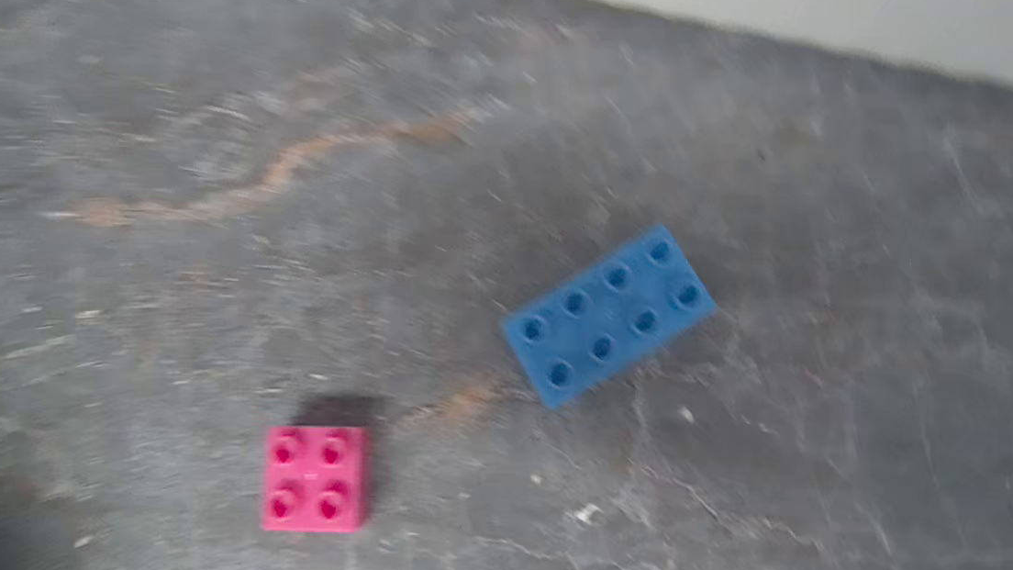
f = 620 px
How wide is the pink square brick @ (316, 477) where the fingers would close on it?
Approx. 1.3 inches
Need depth of the blue oblong brick @ (609, 315) from the camera.
Approx. 8.1 inches
How wide should I open the fingers to get around the blue oblong brick @ (609, 315)?
Approx. 1.3 inches
Roughly how long would you say the blue oblong brick @ (609, 315) is?
Approx. 2.5 inches
i need the depth for the pink square brick @ (316, 477)
Approx. 8.0 inches
For the log: distance between the pink square brick @ (316, 477) and the blue oblong brick @ (609, 315)?
Approx. 4.3 inches
